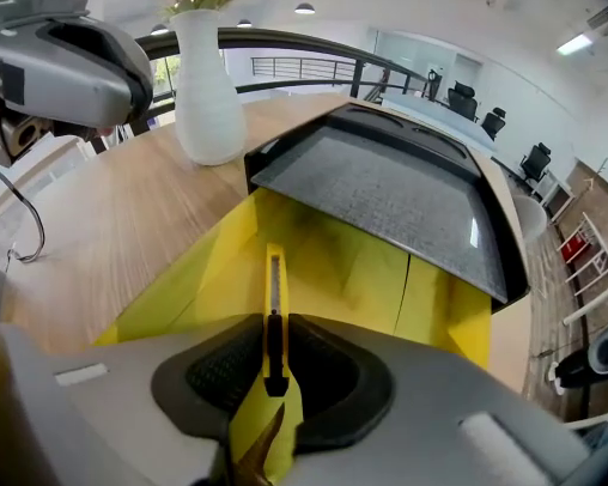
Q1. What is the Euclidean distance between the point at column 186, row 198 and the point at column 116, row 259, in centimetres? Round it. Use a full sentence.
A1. The actual distance between the point at column 186, row 198 and the point at column 116, row 259 is close to 11 centimetres.

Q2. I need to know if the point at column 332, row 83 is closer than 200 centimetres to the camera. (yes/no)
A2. yes

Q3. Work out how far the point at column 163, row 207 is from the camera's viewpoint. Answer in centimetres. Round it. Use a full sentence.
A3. Relative to the camera, the point at column 163, row 207 sits at a depth of 18 centimetres.

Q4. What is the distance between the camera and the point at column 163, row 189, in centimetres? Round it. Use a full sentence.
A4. From the lens, the point at column 163, row 189 is about 19 centimetres away.

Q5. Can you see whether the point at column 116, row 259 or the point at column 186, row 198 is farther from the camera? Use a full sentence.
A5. Depth comparison of the point at column 116, row 259 and the point at column 186, row 198: the farther is the point at column 186, row 198.

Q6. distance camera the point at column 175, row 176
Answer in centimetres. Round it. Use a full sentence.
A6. The z-distance from the camera to the point at column 175, row 176 is 21 centimetres.

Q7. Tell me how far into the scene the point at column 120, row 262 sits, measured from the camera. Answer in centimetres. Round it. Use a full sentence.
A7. The distance from the camera to the point at column 120, row 262 is 13 centimetres.

